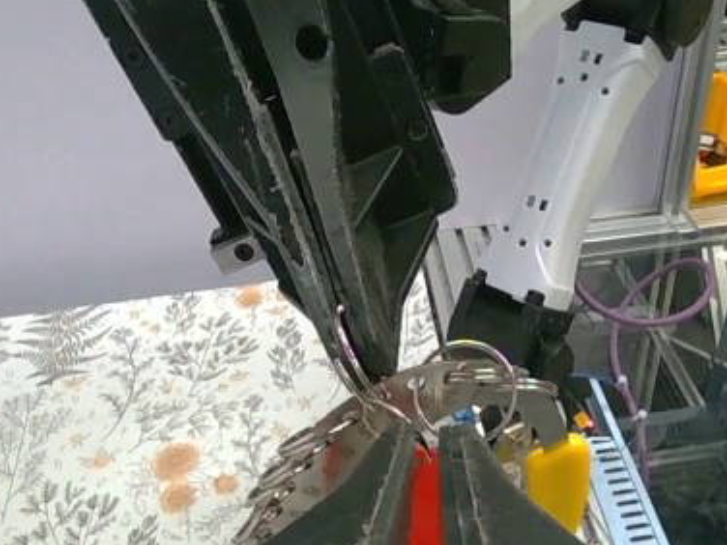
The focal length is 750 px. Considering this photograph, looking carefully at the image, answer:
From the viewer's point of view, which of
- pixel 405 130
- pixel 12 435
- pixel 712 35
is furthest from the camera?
pixel 712 35

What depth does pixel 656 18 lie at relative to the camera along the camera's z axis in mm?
487

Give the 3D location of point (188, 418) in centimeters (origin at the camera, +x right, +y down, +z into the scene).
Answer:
(-15.7, 13.3, 69.1)

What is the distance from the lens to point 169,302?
0.839 metres

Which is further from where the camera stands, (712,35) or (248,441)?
(712,35)

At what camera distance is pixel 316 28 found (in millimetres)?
187

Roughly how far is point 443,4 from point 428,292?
0.506m

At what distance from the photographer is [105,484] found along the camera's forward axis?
0.638 metres

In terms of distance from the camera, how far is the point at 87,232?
859 millimetres

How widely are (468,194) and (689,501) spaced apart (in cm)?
44.4

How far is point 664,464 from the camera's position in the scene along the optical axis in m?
0.578

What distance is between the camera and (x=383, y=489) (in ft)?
0.340

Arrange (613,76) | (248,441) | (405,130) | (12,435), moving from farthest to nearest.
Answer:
(12,435), (248,441), (613,76), (405,130)

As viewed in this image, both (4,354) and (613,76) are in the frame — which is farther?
(4,354)

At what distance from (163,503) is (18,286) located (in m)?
0.397

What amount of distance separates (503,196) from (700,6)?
0.391 meters

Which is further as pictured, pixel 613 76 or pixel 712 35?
pixel 712 35

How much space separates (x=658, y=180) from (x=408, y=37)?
2.098 ft

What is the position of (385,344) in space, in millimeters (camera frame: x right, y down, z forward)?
(5, 16, 164)

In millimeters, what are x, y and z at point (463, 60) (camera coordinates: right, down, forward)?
(42, -88, 321)

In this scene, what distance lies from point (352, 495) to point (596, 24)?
18.88 inches

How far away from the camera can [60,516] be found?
2.022 ft

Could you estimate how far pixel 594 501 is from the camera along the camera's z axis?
55.7 centimetres
